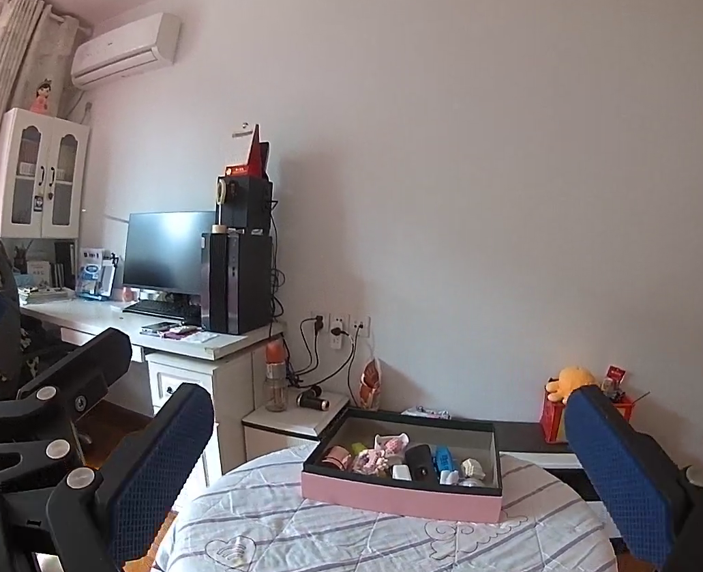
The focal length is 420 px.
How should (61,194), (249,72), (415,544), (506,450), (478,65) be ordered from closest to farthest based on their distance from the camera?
(415,544) → (506,450) → (478,65) → (249,72) → (61,194)

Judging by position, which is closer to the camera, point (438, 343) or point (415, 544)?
point (415, 544)

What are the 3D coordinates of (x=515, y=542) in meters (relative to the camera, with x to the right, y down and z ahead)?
(0.201, 0.331, 0.434)

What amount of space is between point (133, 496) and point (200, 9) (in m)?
2.570

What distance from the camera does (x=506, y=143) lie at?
1.519 m

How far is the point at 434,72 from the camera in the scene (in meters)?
1.578

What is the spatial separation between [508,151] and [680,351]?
1.126 m

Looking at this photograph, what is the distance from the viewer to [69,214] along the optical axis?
2115 mm

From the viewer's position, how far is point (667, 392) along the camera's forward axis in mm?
1372

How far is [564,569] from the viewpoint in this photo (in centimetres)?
36.4

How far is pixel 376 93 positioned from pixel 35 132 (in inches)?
75.19

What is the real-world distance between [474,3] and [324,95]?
0.809 metres

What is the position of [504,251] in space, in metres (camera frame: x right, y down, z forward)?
(0.590, -0.131, 1.546)

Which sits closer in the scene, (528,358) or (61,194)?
(528,358)

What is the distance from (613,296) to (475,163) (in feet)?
2.534

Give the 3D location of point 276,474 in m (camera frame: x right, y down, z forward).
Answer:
(-0.123, 0.299, 0.617)

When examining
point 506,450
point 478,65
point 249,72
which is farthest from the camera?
point 249,72

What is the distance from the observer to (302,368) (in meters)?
1.789

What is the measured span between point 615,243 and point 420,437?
1219 millimetres

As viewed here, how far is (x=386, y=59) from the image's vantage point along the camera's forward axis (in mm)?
1631

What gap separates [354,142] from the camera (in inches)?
66.39

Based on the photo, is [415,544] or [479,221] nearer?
[415,544]

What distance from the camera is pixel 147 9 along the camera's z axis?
79.84 inches
